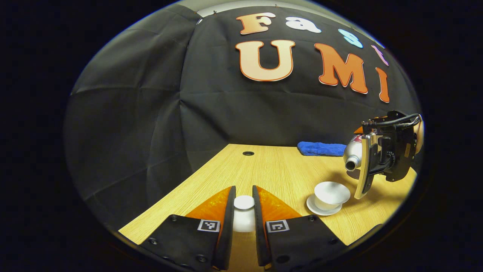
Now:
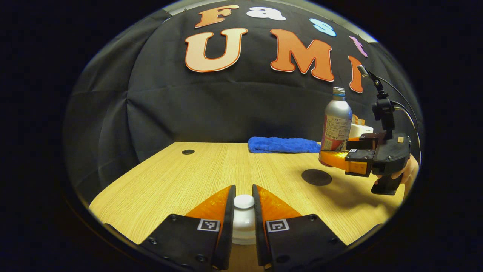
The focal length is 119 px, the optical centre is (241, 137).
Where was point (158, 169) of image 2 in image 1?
[228, 168]
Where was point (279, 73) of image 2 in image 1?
[326, 86]
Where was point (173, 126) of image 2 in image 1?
[229, 129]
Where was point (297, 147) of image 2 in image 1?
[340, 151]
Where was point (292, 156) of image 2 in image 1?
[336, 159]
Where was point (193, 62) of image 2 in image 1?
[249, 70]
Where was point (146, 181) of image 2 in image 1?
[222, 180]
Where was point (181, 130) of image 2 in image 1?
[237, 133]
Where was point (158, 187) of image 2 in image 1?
[239, 185]
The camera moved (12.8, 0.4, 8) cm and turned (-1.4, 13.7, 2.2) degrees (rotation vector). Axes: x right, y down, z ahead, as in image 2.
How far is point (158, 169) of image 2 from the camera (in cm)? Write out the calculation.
In image 1: (228, 168)
Lens distortion: too large to triangulate
Depth by eye ≈ 30.0 cm
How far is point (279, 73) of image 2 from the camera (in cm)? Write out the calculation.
In image 1: (326, 86)
Lens distortion: too large to triangulate
Depth by eye ≈ 43.2 cm
